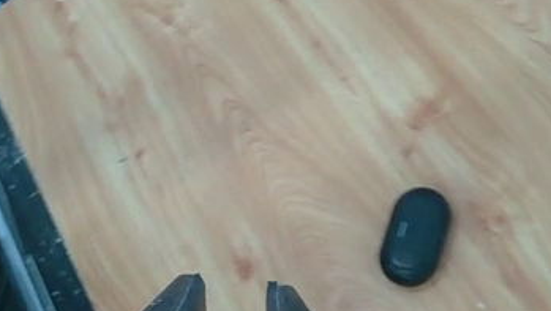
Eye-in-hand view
(1) From this vantage point, how far off is the spot at pixel (509, 256)? Tell me briefly.
Solution: Roughly 43.7 centimetres.
(2) What is the distance between the camera and the spot at pixel (392, 24)? Tell me briefly.
Solution: I'd say 51.9 centimetres.
(3) What's the distance from my viewpoint to the spot at pixel (318, 120)? Tell me briefly.
Solution: Close to 50.7 centimetres.
(4) Is distance camera to the spot at pixel (26, 161) smaller than 80 centimetres?
Solution: yes
(5) depth of the spot at pixel (104, 212)
Tell me briefly.
Solution: It's 52.7 centimetres away.
(6) How far away does the spot at pixel (357, 54) sit from the point where this was shot? Tell me briefly.
Solution: Around 51.8 centimetres.
